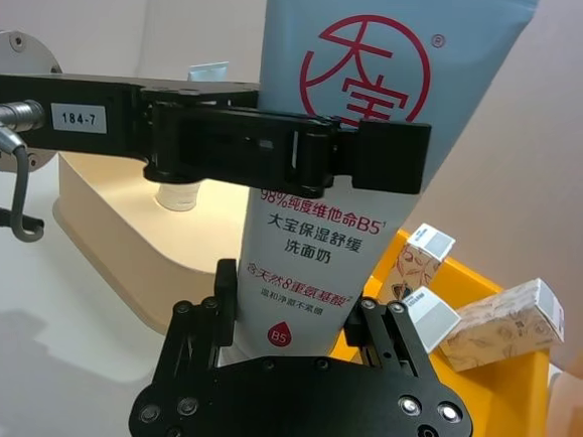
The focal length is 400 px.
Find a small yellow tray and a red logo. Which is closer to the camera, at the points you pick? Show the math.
Small yellow tray: pixel (503, 394), depth ≈ 33.4 cm
Red logo: pixel (380, 97), depth ≈ 11.8 cm
Comparison: 11.8 < 33.4
Answer: red logo
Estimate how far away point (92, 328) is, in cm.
30.7
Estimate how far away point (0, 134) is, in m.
0.109
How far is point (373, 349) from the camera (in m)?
0.139
